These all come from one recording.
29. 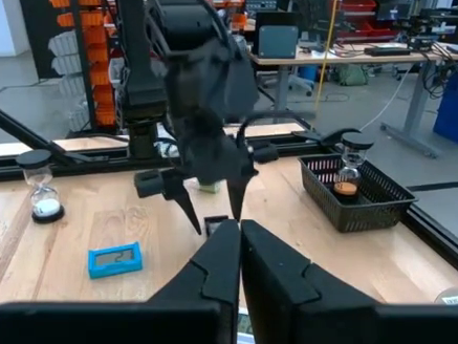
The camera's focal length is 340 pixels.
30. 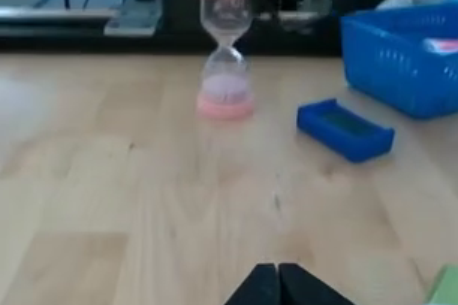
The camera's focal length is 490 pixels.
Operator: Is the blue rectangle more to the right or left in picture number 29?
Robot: Left.
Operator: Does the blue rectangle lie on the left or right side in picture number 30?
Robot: Right.
